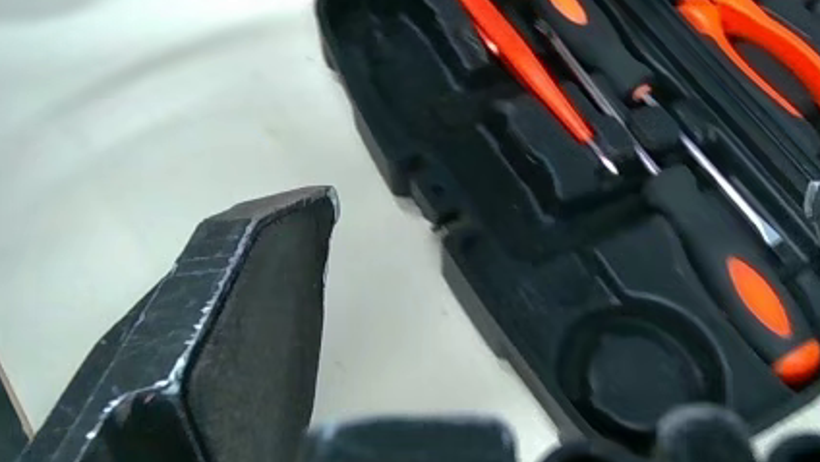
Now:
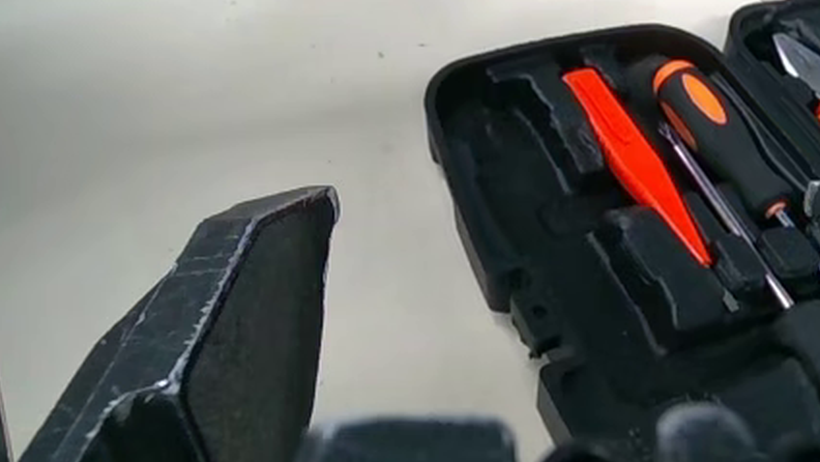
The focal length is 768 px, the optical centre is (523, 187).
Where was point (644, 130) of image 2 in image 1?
[521, 28]
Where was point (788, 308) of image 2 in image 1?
[655, 174]
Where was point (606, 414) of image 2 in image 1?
[497, 271]
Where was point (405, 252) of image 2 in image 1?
[311, 149]
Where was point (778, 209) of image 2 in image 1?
[643, 92]
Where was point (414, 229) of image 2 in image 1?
[319, 128]
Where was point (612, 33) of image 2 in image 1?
out of view
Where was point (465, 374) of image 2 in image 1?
[374, 250]
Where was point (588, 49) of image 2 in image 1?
out of view
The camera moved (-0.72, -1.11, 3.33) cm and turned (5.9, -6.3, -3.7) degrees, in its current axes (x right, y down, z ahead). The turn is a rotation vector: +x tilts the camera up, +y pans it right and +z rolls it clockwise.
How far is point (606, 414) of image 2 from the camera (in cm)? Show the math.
Same point in image 1: (497, 271)
Lens distortion: small
With the camera's turn undone = (497, 271) rotated by (-5.9, 6.3, 3.7) degrees = (574, 353)
Disparity in y = 353 - 414 = -61 px
Pixels from centre = 353 - 187 = 166 px
Depth = (focal length × move down - pixels from centre × move ahead) / disparity = (768 × (-1.11) - 166 × 3.33) / (-61) = (-852.48 - 552.78) / (-61) = -1405.26 / (-61) = 23.0 cm
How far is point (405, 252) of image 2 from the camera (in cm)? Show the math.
Same point in image 1: (311, 149)
Lens distortion: small
With the camera's turn undone = (311, 149) rotated by (-5.9, 6.3, 3.7) degrees = (400, 218)
Disparity in y = 218 - 252 = -34 px
Pixels from centre = 218 - 187 = 31 px
Depth = (focal length × move down - pixels from centre × move ahead) / disparity = (768 × (-1.11) - 31 × 3.33) / (-34) = (-852.48 - 103.23) / (-34) = -955.71 / (-34) = 28.1 cm
